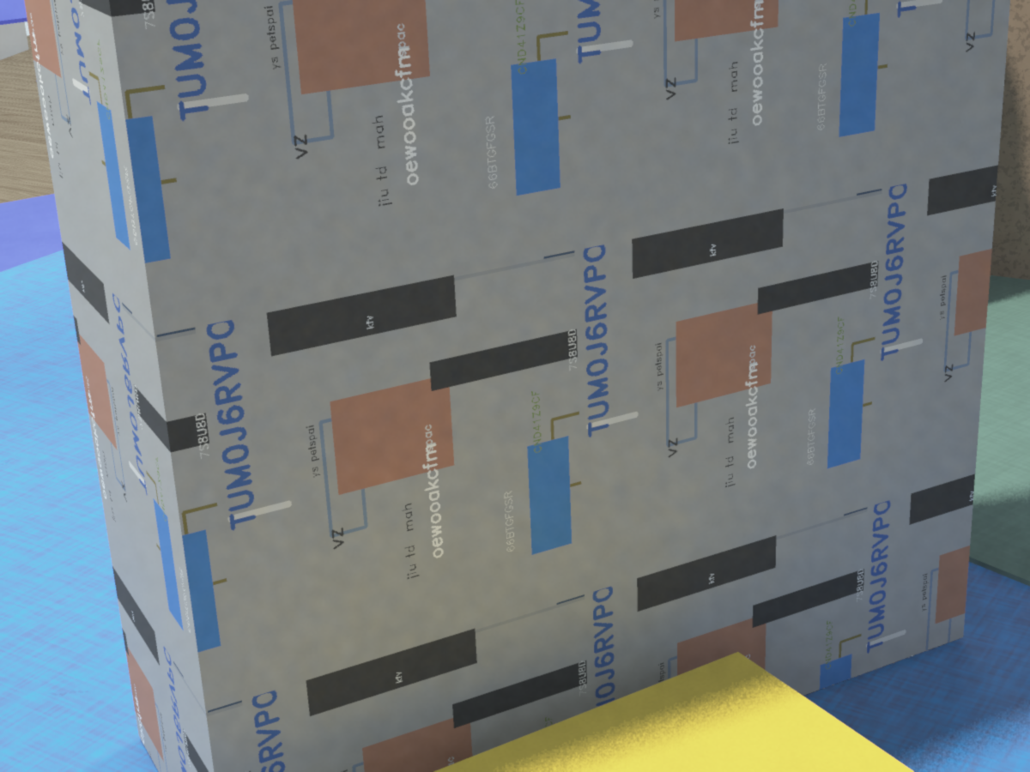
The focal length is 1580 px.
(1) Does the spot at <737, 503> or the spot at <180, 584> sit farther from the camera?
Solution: The spot at <737, 503>
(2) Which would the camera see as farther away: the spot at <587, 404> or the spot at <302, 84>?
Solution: The spot at <587, 404>
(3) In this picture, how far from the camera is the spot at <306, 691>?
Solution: 27.3 cm
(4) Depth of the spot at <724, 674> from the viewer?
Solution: 29.4 cm
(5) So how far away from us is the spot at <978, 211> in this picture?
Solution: 31.3 cm
